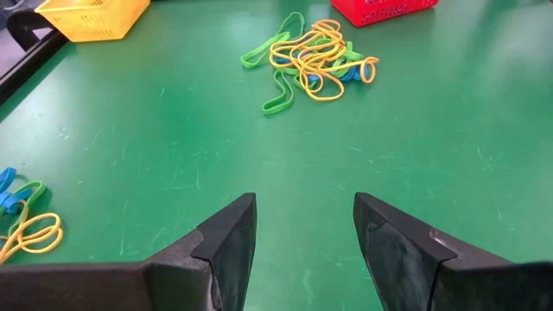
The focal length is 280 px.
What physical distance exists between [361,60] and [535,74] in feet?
0.588

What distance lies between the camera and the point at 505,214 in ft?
0.663

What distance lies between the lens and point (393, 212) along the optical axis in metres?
0.085

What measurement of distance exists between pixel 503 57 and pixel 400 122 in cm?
16.1

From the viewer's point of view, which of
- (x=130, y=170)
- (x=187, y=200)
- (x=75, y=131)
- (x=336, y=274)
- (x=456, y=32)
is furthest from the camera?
(x=456, y=32)

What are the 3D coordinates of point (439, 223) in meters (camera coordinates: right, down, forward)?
(0.117, 0.048, 0.204)

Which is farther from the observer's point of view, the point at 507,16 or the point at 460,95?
the point at 507,16

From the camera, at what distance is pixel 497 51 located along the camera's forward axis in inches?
12.48

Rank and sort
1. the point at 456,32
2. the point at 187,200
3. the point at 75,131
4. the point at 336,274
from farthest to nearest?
the point at 456,32 → the point at 75,131 → the point at 187,200 → the point at 336,274

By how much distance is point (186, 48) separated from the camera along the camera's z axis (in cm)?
39.6

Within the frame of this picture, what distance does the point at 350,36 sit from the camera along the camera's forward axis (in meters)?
0.368

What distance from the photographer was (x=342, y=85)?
30.2 cm

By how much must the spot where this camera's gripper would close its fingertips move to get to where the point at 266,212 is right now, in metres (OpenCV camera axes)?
(-0.020, 0.025, 0.115)

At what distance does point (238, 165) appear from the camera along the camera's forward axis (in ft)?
0.844

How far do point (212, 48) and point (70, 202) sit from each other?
0.836 feet

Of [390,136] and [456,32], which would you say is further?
[456,32]

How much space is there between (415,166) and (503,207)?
0.219ft

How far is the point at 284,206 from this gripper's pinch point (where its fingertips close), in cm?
11.8

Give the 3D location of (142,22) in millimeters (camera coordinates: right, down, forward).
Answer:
(-230, -228, 465)

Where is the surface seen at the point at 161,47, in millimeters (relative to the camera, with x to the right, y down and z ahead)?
(-172, -161, 406)

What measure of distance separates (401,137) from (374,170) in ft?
0.153

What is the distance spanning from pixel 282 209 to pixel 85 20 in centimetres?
41.6

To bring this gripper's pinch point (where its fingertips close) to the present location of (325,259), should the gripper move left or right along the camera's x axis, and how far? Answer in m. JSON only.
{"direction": "right", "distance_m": 0.022}

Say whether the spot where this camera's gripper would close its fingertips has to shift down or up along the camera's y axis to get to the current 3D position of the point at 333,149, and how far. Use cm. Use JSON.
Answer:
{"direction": "up", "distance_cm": 2.7}

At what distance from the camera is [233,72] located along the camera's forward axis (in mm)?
347

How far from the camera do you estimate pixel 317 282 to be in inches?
7.41
